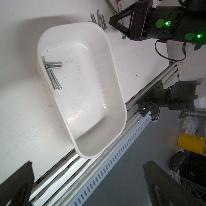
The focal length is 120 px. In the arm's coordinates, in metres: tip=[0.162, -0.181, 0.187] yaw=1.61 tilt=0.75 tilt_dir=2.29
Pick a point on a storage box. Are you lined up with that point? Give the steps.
Storage box: pixel (113, 75)
Where the gripper would land if lowered straight down: (40, 125)
Error right in the image: about 0.156 m
Error up in the image: about 0.106 m
Image right, in the arm's axes = (cos(yaw), sin(yaw)) = (cos(1.61), sin(1.61)) = (-0.039, 0.999)
Image up, in the arm's axes = (-sin(yaw), cos(yaw)) = (-0.999, -0.039)
Move = error right * image right + error up * image up = 0.156 * (-0.039, 0.999) + 0.106 * (-0.999, -0.039) = (-0.112, 0.152) m
Goal = tip + move = (0.162, -0.181) + (-0.112, 0.152) = (0.050, -0.029) m
Distance to move = sqrt((-0.112)^2 + 0.152^2) = 0.189 m
Lined up (within 0.02 m)? 0.189 >= 0.02, so no
